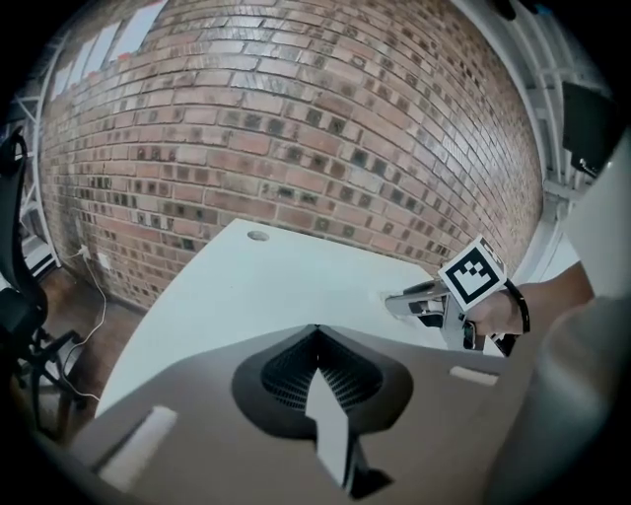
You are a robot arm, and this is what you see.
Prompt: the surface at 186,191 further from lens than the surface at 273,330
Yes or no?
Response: Yes.

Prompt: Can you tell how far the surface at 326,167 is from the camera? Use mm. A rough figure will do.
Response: 405 millimeters.

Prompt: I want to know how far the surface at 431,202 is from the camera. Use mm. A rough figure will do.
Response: 502 millimeters.

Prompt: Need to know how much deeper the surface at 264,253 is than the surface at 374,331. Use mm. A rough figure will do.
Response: 98 millimeters.

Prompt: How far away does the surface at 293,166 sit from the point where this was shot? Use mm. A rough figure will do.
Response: 392 millimeters.

